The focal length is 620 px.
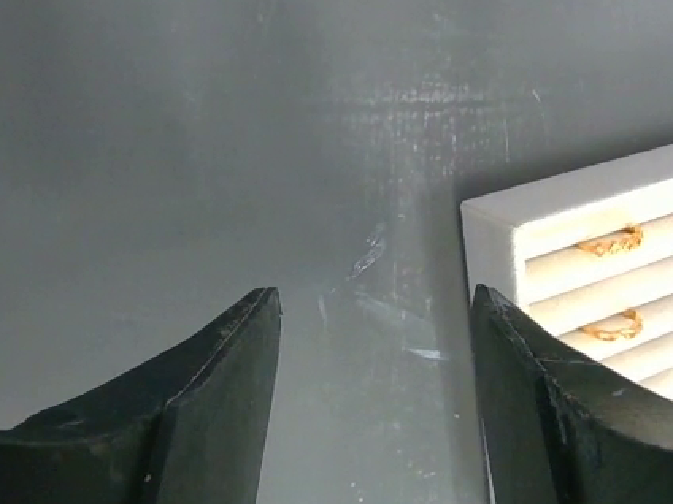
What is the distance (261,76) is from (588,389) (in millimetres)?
116

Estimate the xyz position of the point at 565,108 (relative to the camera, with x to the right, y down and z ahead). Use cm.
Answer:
(7.4, -4.7, 19.5)

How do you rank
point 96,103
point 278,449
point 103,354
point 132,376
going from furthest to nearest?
point 278,449, point 103,354, point 96,103, point 132,376

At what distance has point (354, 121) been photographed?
175 mm

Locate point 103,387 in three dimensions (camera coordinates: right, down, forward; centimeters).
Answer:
(-3.3, 1.9, 9.1)

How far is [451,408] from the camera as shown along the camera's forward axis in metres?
0.22

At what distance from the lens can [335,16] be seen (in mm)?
164

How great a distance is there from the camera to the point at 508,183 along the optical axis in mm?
197

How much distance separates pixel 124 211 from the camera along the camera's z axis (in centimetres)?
16.3

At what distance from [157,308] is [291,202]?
1.85 inches

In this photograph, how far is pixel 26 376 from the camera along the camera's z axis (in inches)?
6.64

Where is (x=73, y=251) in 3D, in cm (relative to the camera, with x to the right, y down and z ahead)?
(-6.7, 0.0, 16.2)

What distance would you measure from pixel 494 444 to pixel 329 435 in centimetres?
9.2

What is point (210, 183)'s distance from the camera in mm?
168

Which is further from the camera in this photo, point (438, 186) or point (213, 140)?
point (438, 186)

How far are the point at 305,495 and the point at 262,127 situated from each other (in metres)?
0.12

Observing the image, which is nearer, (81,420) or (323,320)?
(81,420)

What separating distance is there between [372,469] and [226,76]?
0.454 ft

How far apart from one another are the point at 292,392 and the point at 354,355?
0.073ft

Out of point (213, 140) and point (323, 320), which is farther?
point (323, 320)

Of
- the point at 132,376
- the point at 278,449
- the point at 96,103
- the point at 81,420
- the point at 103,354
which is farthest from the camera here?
the point at 278,449

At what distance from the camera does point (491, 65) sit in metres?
0.18

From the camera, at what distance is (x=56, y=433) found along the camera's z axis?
0.220 feet
